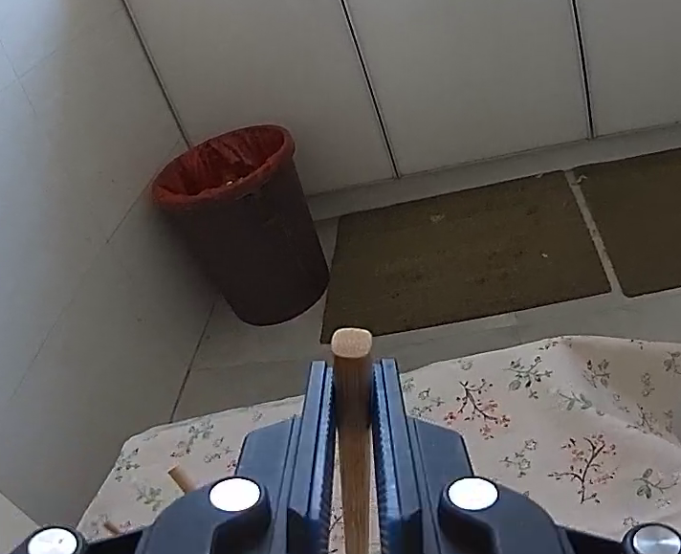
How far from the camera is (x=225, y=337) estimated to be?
1116 mm

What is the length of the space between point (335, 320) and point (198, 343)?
0.28 metres

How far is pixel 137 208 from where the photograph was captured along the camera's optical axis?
3.238 feet

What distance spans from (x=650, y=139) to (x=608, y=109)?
13.3 cm

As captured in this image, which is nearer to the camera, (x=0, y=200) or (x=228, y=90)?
(x=0, y=200)

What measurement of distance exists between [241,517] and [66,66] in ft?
3.06

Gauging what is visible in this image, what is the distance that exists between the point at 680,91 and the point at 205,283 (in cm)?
103.3

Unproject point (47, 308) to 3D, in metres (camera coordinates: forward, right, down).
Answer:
(0.741, -0.403, 0.048)

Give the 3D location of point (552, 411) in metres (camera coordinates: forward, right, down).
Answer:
(0.452, 0.172, 0.112)

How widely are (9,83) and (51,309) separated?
0.32m

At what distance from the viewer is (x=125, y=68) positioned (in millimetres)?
993

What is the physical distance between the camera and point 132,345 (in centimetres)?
91.8

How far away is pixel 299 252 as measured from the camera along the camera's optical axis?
1051 mm

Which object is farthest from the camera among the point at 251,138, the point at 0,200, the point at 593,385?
the point at 251,138

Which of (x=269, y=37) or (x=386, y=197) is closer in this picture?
(x=269, y=37)

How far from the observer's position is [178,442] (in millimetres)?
565

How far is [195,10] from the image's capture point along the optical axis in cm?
99.2

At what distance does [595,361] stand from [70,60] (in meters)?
0.86

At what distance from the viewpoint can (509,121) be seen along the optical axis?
1.08 m

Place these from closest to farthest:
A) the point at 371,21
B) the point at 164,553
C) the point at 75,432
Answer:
the point at 164,553, the point at 75,432, the point at 371,21

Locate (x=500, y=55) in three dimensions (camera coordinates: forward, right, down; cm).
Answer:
(99.3, 29.1, -39.9)

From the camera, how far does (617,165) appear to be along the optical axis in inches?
44.21

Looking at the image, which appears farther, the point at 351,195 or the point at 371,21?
the point at 351,195
